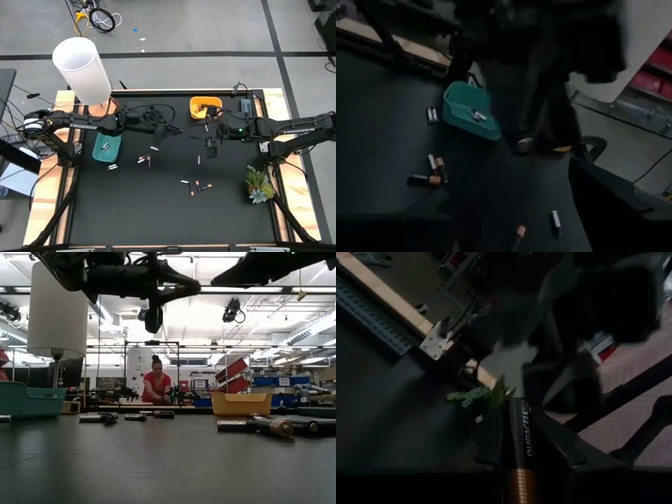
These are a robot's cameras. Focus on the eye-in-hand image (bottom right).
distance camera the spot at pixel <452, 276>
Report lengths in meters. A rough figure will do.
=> 3.36
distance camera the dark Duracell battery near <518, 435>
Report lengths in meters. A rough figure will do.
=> 0.09
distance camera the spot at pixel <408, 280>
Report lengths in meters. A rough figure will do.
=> 2.48
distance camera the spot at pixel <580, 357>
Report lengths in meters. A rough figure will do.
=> 0.19
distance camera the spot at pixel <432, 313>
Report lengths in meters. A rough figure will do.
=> 2.42
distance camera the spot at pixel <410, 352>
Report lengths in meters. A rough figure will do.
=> 0.50
